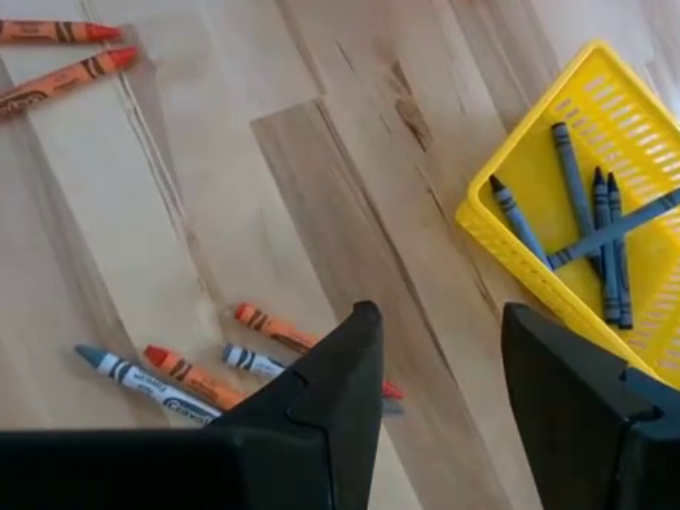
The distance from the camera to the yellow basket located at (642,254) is 12.1 inches.
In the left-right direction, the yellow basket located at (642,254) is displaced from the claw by 5.3 inches right.
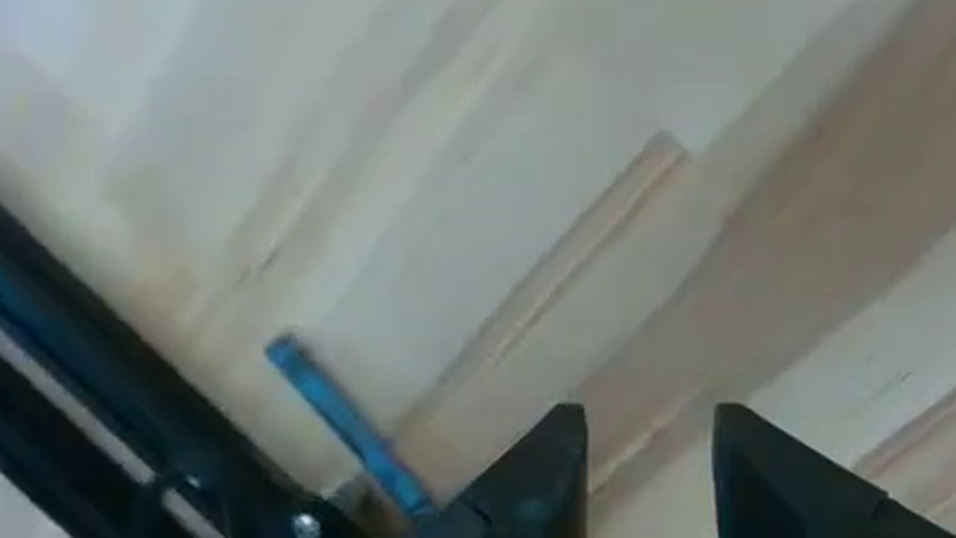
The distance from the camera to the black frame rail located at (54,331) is 9.7 inches.
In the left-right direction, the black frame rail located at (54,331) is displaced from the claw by 7.5 inches left.
